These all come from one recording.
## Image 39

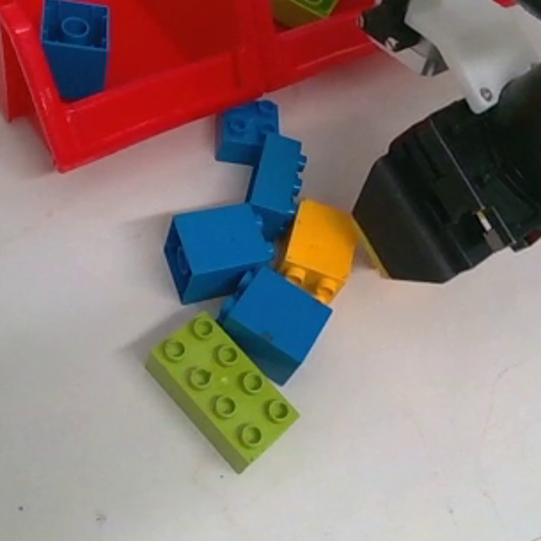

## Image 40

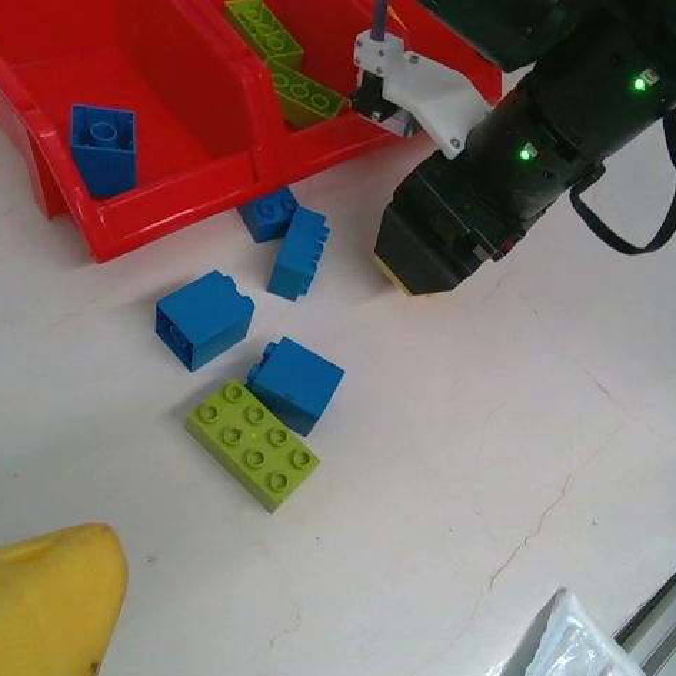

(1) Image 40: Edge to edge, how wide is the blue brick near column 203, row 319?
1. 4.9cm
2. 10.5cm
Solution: 1.
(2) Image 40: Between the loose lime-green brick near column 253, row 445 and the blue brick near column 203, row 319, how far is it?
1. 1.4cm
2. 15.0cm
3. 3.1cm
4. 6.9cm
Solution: 4.
